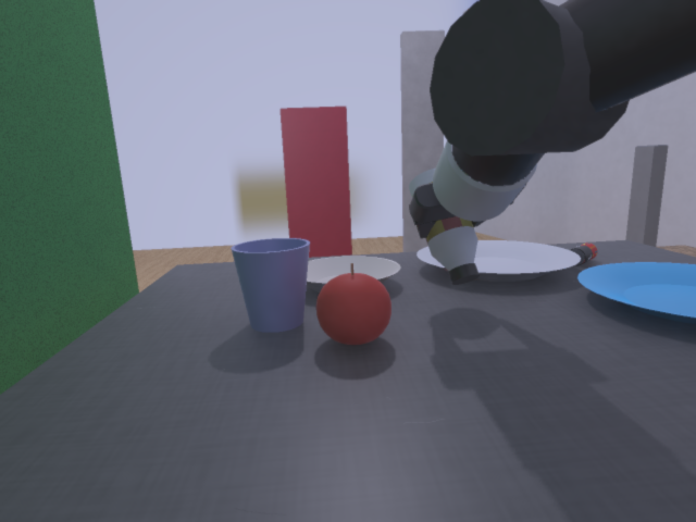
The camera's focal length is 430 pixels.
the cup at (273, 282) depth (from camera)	40.6 cm
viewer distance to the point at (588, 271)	52.3 cm
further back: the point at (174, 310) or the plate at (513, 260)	the plate at (513, 260)
